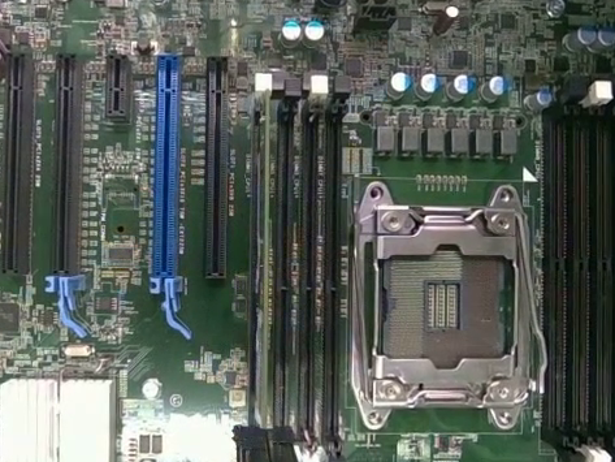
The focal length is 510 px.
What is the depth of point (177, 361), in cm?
21.7
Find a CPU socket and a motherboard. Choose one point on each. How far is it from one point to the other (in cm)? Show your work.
CPU socket: pixel (445, 324), depth ≈ 21.7 cm
Motherboard: pixel (291, 189), depth ≈ 21.9 cm
Offset in the image plane ≈ 8.7 cm
Depth offset = 21.9 - 21.7 = 0.2 cm
Total distance = √(offset in the image plane² + depth offset²) = √(8.7² + 0.2²) = 8.7 cm
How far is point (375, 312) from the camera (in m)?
0.216
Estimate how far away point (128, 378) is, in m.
0.216
